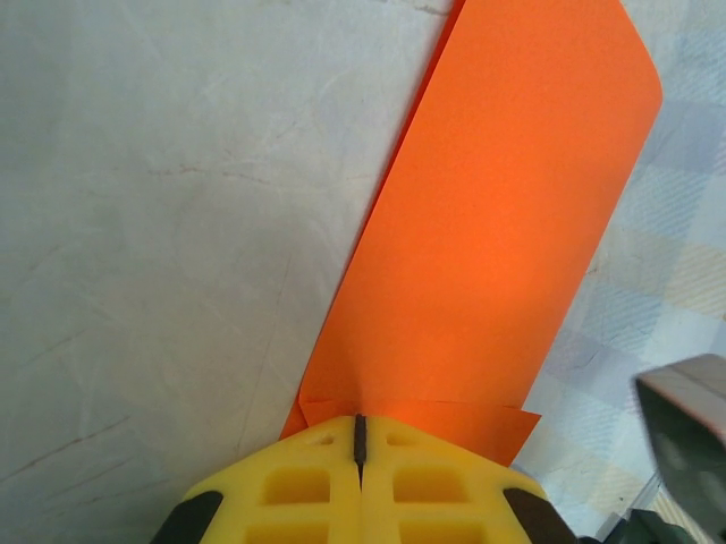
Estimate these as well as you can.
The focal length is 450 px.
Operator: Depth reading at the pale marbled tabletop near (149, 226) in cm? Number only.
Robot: 5.4
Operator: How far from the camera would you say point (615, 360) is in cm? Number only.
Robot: 23.0
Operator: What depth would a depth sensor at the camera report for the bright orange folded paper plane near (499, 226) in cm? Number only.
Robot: 10.6
